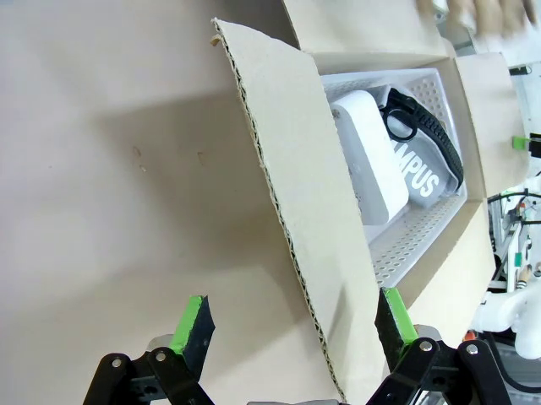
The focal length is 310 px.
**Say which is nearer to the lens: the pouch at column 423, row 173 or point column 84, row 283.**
Point column 84, row 283.

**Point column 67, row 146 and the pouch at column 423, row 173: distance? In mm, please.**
415 millimeters.

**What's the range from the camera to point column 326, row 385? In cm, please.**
34.7 centimeters.

